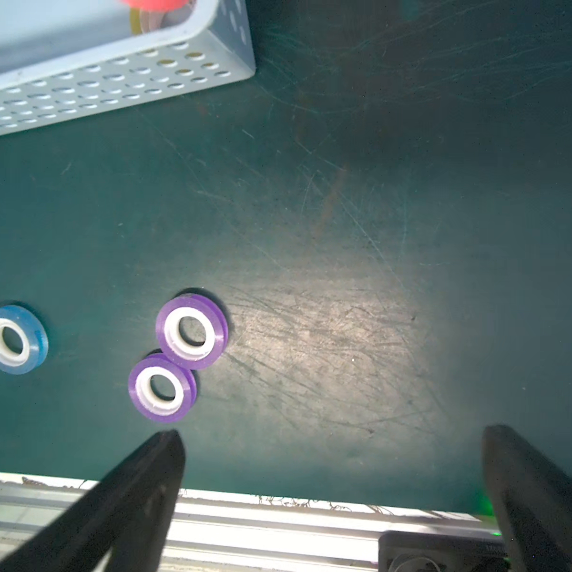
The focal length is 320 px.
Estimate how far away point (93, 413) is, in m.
0.272
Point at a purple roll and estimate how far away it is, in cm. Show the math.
Location: (191, 356)
Endpoints: (165, 304), (218, 357)
Size in the image = sqrt((218 - 165)^2 + (357 - 304)^2) = 75 px
Physical size ≈ 5.4 cm
Distance from the camera = focal length * physical size / size in the image = 320 * 5.4 / 75 = 23.0 cm
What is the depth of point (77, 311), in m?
0.254
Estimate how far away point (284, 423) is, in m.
0.254
